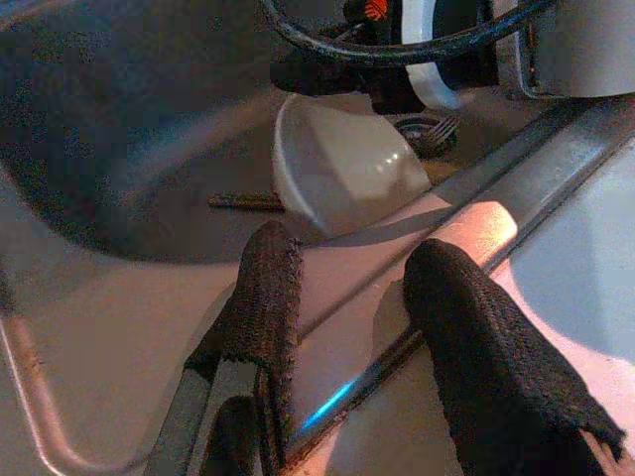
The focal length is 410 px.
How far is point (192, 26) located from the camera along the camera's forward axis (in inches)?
15.04

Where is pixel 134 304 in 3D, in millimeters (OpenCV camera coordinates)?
(-52, 17, 112)

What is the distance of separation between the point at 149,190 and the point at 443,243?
1.206ft

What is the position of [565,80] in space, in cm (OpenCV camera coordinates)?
(8.4, -5.6, 13.5)

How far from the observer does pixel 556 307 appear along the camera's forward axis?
11.1 cm

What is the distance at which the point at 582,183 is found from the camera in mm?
138

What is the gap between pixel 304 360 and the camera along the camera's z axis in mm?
95

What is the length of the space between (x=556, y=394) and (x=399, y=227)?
74 millimetres

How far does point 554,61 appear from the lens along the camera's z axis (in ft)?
0.437

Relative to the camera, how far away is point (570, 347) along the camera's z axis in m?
0.104

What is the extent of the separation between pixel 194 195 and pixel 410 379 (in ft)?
1.141

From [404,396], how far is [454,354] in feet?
0.081

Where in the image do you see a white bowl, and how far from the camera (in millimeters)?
(342,164), 267 millimeters

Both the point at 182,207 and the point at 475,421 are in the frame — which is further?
the point at 182,207

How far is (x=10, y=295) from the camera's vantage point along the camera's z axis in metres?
0.121

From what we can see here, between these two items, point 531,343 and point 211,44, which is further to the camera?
point 211,44

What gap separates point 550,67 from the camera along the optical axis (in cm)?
13.6

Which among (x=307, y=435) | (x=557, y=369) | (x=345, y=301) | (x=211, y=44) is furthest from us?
(x=211, y=44)
